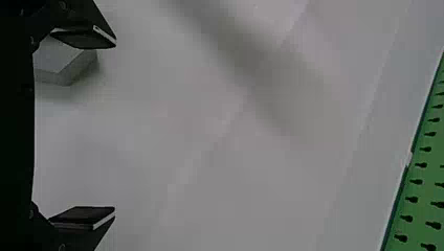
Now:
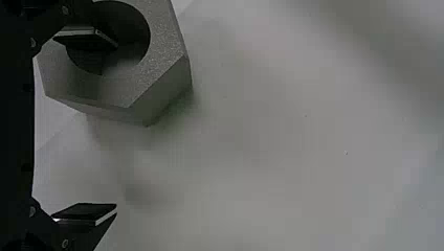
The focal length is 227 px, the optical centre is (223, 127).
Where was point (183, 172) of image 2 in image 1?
[94, 117]
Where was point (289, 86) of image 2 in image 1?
[164, 63]
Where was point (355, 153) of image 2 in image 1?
[203, 103]
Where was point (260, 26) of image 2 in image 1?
[144, 21]
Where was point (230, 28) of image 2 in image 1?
[123, 20]
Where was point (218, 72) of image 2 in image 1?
[115, 51]
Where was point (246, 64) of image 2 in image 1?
[135, 47]
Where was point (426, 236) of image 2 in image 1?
[236, 145]
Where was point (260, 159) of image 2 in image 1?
[146, 108]
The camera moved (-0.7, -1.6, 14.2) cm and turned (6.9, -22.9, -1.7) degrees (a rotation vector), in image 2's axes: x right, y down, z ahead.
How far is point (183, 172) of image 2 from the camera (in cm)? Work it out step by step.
Same point in image 1: (94, 117)
Lens distortion: small
With the camera's turn undone = (94, 117) rotated by (-6.9, 22.9, 1.7) degrees = (196, 142)
Disparity in y = 142 - 172 = -30 px
Pixels from centre = 142 - 127 = 15 px
Depth = (focal length · move down - pixels from centre · move ahead) / disparity = (227 · (-1.6) - 15 · 14.2) / (-30) = (-363.2 - 213) / (-30) = -576.2 / (-30) = 19.2 cm
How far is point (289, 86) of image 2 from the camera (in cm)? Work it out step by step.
Same point in image 1: (164, 63)
Lens distortion: small
With the camera's turn undone = (164, 63) rotated by (-6.9, 22.9, 1.7) degrees = (258, 93)
Disparity in x = 258 - 289 = -31 px
Pixels from centre = 258 - 223 = 35 px
Depth = (focal length · move right - pixels from centre · move ahead) / disparity = (227 · (-0.7) - 35 · 14.2) / (-31) = (-158.9 - 497) / (-31) = -655.9 / (-31) = 21.2 cm
